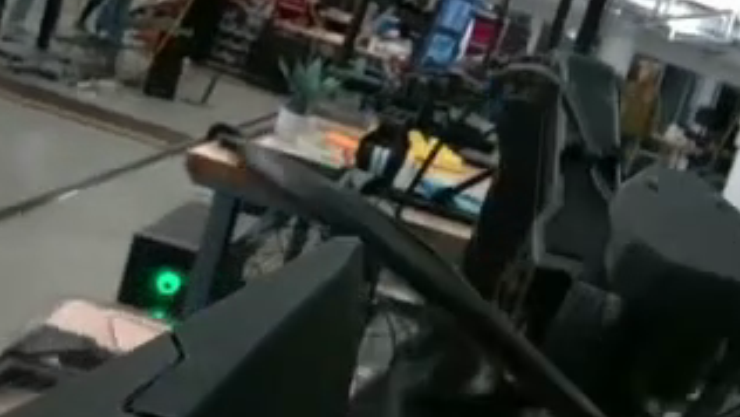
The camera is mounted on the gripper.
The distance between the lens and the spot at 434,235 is 66.7 in.
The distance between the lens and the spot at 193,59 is 228.0 in.
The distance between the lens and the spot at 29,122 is 183.9 in.
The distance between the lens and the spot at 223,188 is 69.5 in.
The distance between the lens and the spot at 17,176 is 150.2 in.
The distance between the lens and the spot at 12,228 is 128.4 in.
